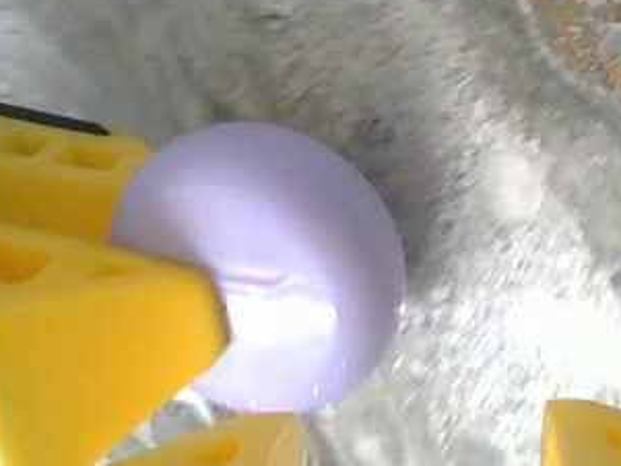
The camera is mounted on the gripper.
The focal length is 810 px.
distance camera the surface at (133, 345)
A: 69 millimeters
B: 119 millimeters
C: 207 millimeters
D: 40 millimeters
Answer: B
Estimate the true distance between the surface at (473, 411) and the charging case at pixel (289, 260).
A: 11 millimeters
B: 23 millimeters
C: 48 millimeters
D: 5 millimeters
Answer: C
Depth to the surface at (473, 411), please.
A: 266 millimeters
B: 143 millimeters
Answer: B
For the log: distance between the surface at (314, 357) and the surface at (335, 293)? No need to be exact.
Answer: 12 millimeters.
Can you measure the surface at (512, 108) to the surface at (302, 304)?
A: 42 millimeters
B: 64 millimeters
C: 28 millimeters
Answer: A
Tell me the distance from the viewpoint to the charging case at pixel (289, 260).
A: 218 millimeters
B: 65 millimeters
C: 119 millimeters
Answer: C
